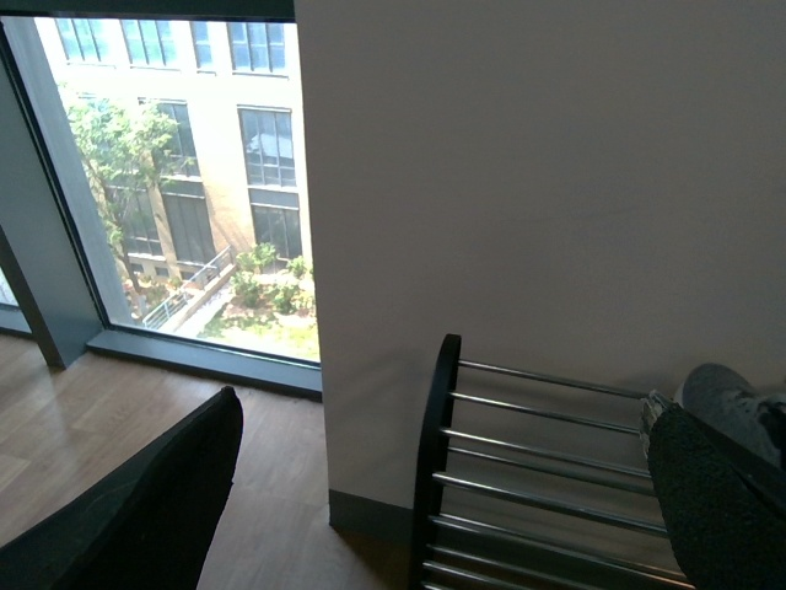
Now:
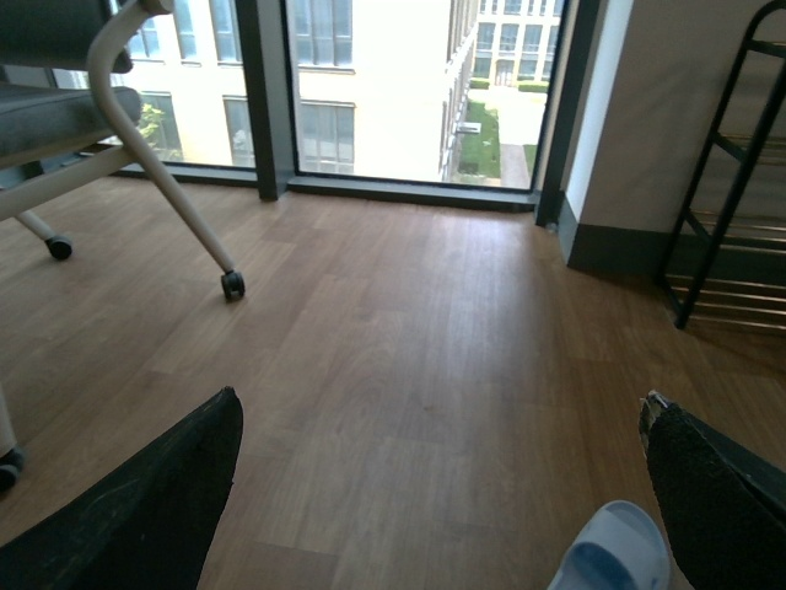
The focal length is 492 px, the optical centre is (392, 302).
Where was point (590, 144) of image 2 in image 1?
hidden
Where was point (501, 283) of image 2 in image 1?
hidden
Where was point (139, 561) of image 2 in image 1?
on the gripper
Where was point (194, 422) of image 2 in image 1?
on the gripper
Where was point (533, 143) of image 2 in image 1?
hidden
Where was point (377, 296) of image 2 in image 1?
hidden
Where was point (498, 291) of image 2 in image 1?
hidden
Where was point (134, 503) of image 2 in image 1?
on the gripper
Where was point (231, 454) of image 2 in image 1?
on the gripper
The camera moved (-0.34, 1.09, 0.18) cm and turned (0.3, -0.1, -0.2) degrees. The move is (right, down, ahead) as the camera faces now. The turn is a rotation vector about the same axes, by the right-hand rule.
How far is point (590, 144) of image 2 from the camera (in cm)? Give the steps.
Same point in image 1: hidden, so can't triangulate
Depth by eye ≈ 111.5 cm
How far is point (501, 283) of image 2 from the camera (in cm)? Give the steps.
Same point in image 1: hidden, so can't triangulate
Depth by eye ≈ 108.5 cm
